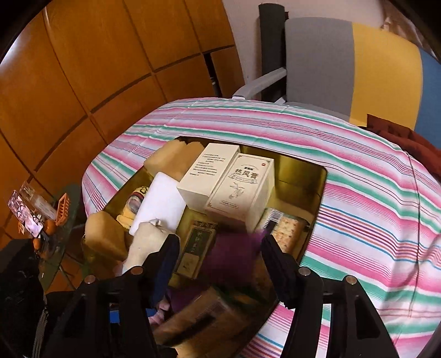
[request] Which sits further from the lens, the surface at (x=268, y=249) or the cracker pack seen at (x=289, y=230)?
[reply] cracker pack seen at (x=289, y=230)
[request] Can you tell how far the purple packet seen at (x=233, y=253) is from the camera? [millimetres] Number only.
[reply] 164
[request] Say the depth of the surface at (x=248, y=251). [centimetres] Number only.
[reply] 16
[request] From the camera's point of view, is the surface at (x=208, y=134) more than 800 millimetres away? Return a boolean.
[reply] false
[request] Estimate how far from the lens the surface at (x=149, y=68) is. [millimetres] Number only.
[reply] 620
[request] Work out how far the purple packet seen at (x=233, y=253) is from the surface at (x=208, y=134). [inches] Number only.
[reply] 11
